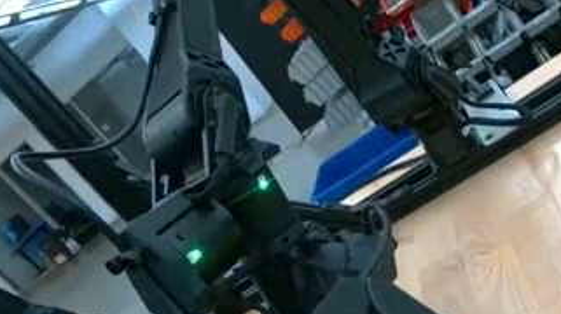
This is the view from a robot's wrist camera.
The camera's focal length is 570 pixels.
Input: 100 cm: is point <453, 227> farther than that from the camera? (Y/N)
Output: N
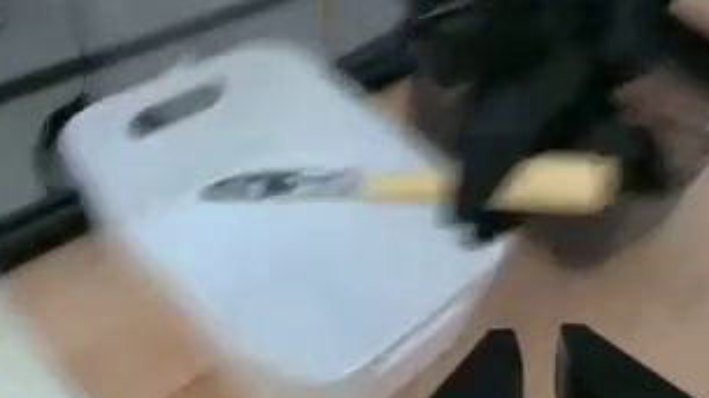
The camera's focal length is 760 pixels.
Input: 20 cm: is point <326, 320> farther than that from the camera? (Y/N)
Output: Y
